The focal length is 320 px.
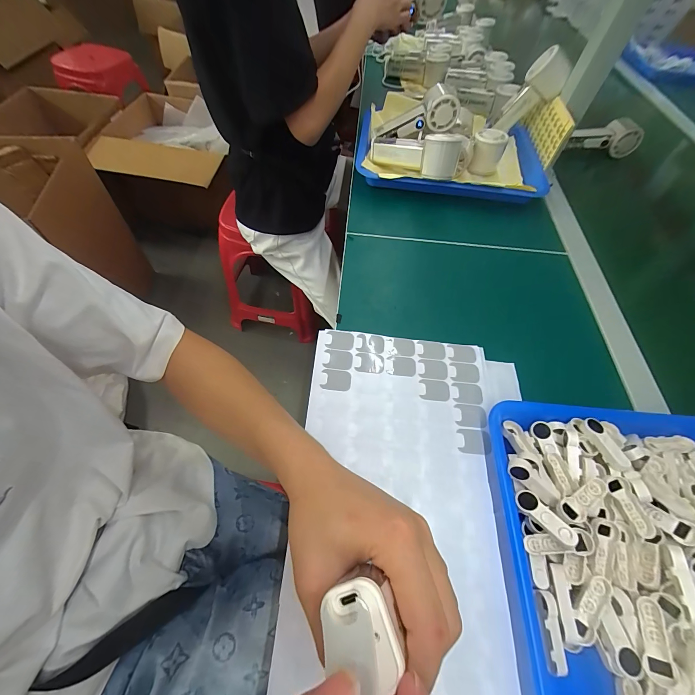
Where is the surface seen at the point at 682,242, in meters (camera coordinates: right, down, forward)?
(0.837, -0.263, 0.792)

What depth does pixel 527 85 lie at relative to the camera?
57.9 cm

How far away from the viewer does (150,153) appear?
129.8cm

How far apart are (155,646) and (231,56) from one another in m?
0.798

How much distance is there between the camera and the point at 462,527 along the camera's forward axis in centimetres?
28.6

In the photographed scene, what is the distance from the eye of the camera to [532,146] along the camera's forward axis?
2.000 ft

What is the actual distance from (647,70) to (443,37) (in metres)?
0.639

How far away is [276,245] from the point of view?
0.802 m

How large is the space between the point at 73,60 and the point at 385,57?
4.892 ft

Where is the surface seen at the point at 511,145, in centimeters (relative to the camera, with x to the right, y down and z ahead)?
(33.2, -41.0, 64.2)

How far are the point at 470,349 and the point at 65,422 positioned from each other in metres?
0.428

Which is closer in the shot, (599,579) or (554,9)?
(599,579)

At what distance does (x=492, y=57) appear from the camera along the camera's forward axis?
0.768 meters

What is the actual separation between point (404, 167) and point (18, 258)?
536 millimetres

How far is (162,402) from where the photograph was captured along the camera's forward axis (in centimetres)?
95.1

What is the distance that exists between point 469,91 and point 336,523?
917 millimetres

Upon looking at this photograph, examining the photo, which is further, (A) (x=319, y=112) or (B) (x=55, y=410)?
(A) (x=319, y=112)

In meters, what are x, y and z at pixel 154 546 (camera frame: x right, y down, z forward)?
(-0.208, 0.215, 0.342)

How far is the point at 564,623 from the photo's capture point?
0.241 metres

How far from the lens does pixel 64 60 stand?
1440 millimetres

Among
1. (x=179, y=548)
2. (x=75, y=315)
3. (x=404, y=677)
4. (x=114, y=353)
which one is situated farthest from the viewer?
(x=179, y=548)

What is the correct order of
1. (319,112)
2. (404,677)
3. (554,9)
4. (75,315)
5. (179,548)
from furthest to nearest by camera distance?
1. (554,9)
2. (319,112)
3. (179,548)
4. (75,315)
5. (404,677)

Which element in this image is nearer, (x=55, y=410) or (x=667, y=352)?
(x=55, y=410)
